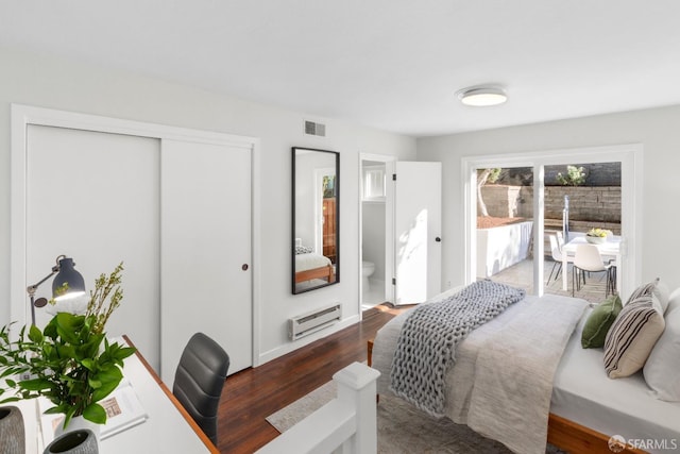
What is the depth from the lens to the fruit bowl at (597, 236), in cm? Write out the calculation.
Opposite edges: (586, 233), (612, 237)
Physical size parallel to the image plane ≈ 28.9 cm
Size in pixels = √((612 − 586)² + (237 − 233)²) = 26 px
Focal length ≈ 350 px
Depth = focal length × physical size ÷ size in pixels = 350 × 28.9 ÷ 26 = 389.0 cm
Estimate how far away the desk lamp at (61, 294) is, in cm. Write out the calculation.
Opposite edges: (28, 296), (84, 279)
Physical size parallel to the image plane ≈ 24.4 cm
Size in pixels = √((84 − 28)² + (296 − 279)²) = 59 px
Depth = focal length × physical size ÷ size in pixels = 350 × 24.4 ÷ 59 = 144.7 cm
